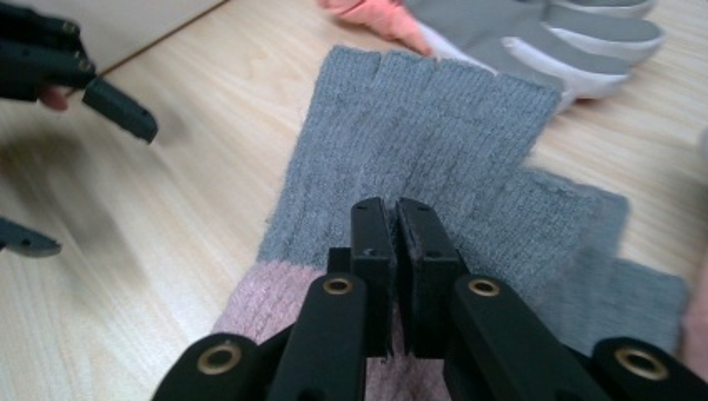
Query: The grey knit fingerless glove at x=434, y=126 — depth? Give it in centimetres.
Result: It's roughly 13.5 centimetres from the lens.
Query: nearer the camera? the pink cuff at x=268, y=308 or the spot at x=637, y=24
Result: It looks like the pink cuff at x=268, y=308 is nearer.
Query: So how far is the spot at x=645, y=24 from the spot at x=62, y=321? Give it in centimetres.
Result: About 35.4 centimetres, straight-line.
